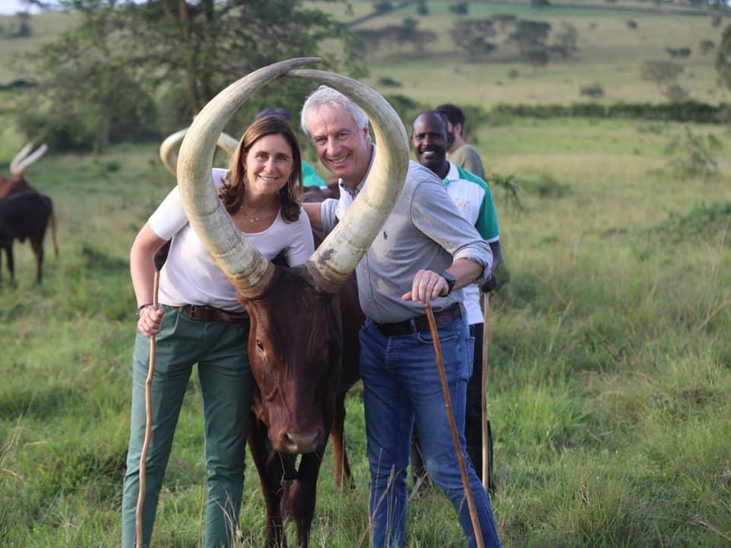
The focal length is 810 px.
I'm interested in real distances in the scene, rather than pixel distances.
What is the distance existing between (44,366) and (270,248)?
4103 millimetres

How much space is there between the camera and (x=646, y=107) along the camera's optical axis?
39963mm

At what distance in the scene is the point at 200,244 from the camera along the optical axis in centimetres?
338

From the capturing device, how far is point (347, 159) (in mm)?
3398

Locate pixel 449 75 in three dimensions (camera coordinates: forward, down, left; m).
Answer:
(71.41, -17.51, -7.40)

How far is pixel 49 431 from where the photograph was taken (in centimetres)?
549

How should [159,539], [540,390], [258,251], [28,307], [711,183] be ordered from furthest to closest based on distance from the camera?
[711,183] → [28,307] → [540,390] → [159,539] → [258,251]

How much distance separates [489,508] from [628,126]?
34.7 m

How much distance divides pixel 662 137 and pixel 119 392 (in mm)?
27385

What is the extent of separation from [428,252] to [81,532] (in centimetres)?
230

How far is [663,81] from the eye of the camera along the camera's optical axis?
179 ft

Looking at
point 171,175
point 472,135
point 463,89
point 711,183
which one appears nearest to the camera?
point 171,175

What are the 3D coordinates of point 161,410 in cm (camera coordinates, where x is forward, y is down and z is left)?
(354, 60, 90)

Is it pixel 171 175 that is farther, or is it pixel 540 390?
pixel 171 175

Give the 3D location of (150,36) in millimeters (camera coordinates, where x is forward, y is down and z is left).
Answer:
(10945, -3243, 2931)

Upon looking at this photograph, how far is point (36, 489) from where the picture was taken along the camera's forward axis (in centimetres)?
466

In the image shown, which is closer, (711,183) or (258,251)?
(258,251)

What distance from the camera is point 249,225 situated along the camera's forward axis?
3.47m

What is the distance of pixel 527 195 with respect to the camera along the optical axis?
1633cm

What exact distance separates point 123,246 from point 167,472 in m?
8.48

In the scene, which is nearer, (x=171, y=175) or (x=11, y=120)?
(x=171, y=175)

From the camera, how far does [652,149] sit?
25.2 meters

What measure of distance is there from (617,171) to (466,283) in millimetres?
17650
